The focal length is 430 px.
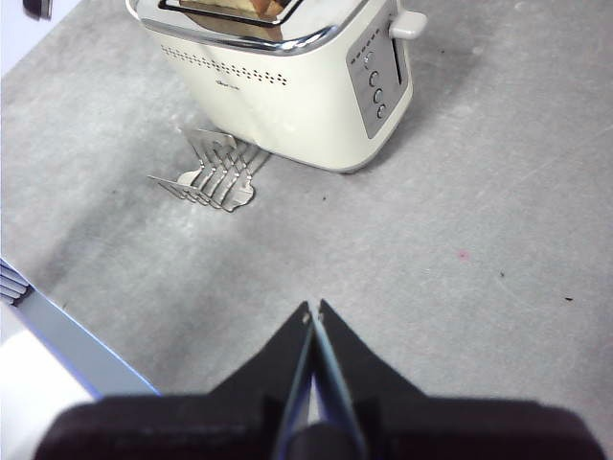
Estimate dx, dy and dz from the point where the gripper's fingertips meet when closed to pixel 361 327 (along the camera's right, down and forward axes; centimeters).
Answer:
(4.2, 6.0, 26.8)

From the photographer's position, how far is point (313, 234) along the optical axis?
455mm

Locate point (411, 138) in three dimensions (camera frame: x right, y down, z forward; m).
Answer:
(0.107, -0.099, 0.477)

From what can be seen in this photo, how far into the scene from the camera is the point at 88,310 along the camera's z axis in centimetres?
49.5

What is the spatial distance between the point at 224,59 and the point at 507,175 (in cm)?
28.6

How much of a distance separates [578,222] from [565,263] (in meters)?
0.041

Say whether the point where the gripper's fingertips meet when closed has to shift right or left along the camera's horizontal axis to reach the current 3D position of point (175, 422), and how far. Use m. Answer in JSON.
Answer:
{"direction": "left", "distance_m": 0.018}

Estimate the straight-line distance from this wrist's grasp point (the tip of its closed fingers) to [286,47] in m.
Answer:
0.271

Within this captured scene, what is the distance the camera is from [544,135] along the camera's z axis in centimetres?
42.9

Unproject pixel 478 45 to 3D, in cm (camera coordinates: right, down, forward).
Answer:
(19.4, -21.6, 51.3)

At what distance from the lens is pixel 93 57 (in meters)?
0.766

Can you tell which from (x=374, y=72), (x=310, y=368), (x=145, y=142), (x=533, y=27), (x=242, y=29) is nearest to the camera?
(x=310, y=368)

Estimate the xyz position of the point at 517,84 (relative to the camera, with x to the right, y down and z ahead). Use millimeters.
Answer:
(219, -155, 468)

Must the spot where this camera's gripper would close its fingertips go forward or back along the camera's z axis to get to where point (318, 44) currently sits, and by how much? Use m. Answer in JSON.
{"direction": "forward", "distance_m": 0.207}

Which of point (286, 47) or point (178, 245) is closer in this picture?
point (286, 47)

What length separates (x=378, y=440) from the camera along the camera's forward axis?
5.8 centimetres

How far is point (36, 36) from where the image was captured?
2.810 feet

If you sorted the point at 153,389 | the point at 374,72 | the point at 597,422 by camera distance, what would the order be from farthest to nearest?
the point at 153,389, the point at 374,72, the point at 597,422

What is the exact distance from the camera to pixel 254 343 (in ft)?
1.366

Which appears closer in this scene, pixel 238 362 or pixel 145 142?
pixel 238 362

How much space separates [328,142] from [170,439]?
1.270 feet

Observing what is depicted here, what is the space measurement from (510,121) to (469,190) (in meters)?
0.092

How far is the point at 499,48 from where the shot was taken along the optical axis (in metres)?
0.501

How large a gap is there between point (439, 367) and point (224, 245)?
0.258 m

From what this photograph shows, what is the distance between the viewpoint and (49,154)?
663 millimetres

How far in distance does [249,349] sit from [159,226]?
8.10 inches

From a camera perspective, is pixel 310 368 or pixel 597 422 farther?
pixel 597 422
